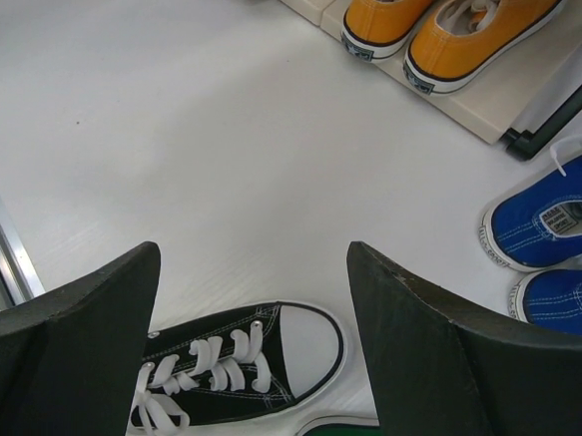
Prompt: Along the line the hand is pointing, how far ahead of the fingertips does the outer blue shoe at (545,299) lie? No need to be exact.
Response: 5 centimetres

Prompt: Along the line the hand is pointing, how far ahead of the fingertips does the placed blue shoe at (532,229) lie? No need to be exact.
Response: 9 centimetres

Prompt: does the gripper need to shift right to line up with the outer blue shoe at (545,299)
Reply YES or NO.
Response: YES

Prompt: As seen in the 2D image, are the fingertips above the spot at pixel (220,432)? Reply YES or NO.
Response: YES

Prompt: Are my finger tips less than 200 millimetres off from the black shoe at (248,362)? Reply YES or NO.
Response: YES

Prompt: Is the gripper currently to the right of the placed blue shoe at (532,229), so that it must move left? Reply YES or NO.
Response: NO

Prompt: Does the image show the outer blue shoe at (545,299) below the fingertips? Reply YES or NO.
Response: YES

